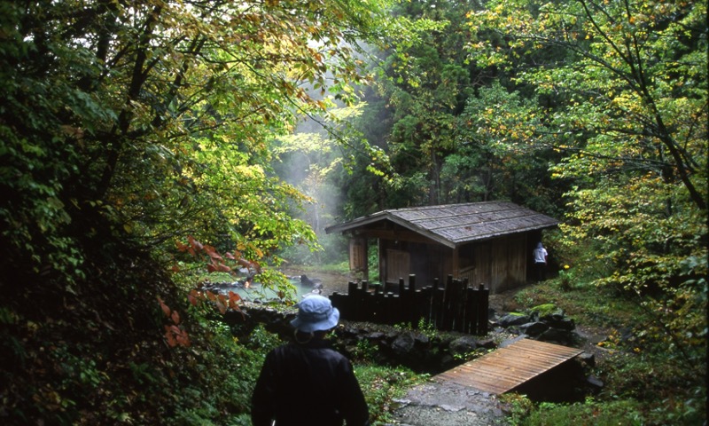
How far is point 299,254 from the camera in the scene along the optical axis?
32.0 meters

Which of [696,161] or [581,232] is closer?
[696,161]

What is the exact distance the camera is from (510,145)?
11.9m

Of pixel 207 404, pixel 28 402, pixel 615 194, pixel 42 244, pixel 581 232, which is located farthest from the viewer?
pixel 581 232

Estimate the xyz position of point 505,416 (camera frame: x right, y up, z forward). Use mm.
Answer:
(2077, -2795, 6871)

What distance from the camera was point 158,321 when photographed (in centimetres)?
592

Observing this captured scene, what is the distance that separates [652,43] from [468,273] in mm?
11063

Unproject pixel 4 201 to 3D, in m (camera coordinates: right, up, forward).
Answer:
(-2.96, 0.10, 4.23)

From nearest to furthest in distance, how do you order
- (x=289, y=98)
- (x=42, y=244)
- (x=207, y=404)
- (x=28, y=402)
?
(x=28, y=402) < (x=42, y=244) < (x=207, y=404) < (x=289, y=98)

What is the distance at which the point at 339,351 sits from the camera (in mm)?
11258

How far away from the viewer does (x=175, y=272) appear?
6.72 m

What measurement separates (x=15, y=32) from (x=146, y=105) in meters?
2.27

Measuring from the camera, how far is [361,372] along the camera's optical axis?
9.55 metres

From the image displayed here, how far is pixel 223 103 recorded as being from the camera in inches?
266

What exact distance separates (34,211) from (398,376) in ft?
23.6

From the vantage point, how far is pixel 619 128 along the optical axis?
316 inches

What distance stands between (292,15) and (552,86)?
6.98m

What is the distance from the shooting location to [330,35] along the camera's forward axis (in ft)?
21.9

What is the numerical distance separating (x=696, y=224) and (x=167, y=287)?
236 inches

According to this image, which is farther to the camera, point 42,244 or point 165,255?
point 165,255

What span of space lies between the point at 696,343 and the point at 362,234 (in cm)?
1509

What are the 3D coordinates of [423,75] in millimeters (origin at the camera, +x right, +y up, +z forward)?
(3190, 6358, 23219)

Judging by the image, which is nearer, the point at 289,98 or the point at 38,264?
the point at 38,264
